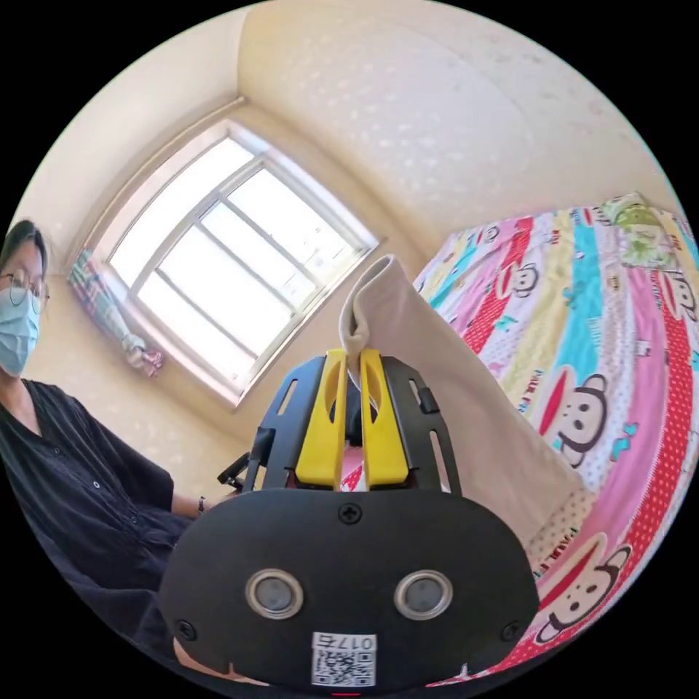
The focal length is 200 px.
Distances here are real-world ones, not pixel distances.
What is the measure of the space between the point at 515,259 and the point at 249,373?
86.27 inches

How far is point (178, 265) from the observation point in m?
1.456

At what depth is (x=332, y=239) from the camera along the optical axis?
6.081 ft

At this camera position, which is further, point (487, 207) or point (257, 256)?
point (257, 256)

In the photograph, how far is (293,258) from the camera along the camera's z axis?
1.761 metres

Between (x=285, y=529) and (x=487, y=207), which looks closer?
(x=285, y=529)

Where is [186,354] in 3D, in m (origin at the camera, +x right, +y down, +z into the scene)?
(-1.625, -0.029, 1.637)

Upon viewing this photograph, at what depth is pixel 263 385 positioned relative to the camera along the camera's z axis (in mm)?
1752

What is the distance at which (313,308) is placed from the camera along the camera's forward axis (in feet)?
5.779

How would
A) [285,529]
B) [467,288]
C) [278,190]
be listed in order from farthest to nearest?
[278,190] > [467,288] > [285,529]

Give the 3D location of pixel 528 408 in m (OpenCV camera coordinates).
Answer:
(0.456, 0.130, 0.393)

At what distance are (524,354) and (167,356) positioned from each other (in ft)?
8.261

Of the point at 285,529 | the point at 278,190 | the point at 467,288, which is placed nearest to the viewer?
the point at 285,529

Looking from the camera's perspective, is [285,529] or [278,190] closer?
[285,529]

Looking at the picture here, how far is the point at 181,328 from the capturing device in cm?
160.2

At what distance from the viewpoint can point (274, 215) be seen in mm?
1635

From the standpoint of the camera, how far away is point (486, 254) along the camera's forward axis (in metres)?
0.905

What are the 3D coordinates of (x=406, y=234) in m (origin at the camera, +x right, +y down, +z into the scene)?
(0.563, -1.231, 1.786)

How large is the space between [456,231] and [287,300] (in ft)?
5.280

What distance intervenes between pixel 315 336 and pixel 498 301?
4.610 feet

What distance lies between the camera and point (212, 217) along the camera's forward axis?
1.452 metres

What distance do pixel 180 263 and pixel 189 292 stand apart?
32.2cm

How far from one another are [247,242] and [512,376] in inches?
86.02
